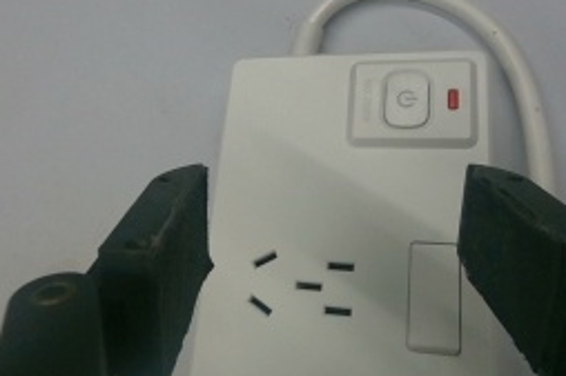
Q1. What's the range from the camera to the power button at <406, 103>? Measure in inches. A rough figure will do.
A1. I'd estimate 6 inches.

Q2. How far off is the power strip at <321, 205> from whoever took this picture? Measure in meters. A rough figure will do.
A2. It's roughly 0.15 meters from the lens.

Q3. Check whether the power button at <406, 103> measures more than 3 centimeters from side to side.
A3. no

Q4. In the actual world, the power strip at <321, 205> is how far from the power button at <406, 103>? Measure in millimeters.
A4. About 40 millimeters, straight-line.

